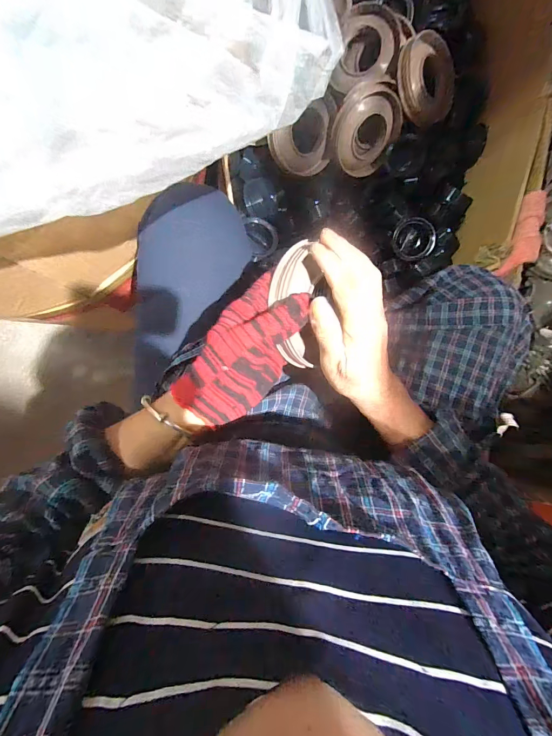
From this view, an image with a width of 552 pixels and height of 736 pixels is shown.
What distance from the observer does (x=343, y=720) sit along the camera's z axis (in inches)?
4.72

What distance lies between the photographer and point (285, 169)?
0.555m

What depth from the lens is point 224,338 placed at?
0.873 feet

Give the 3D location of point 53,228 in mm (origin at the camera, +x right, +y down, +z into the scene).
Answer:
(-207, -130, 307)

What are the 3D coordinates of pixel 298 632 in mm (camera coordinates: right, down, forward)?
(10, 112, 140)

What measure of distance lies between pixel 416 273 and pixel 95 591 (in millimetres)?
595

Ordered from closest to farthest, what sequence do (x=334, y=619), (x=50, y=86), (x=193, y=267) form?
1. (x=334, y=619)
2. (x=50, y=86)
3. (x=193, y=267)

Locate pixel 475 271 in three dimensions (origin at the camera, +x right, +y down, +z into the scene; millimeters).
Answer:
(269, -131, 444)

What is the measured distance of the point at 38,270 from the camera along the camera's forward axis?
0.328m

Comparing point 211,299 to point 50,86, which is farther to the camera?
point 211,299

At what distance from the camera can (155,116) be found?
210 mm

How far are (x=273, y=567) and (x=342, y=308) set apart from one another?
20.0cm

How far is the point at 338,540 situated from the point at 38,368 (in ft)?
2.804

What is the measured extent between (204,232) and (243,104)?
14.7cm

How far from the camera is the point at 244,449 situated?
26.5 cm

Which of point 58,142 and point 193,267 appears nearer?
point 58,142

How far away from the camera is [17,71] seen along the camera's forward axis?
191mm

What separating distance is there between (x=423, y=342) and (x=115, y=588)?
1.319 ft

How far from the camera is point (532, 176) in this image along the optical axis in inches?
18.72

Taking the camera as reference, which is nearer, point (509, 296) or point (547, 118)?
point (509, 296)

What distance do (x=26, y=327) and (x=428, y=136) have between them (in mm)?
923

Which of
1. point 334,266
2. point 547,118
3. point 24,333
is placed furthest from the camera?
point 24,333

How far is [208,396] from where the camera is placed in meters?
0.272
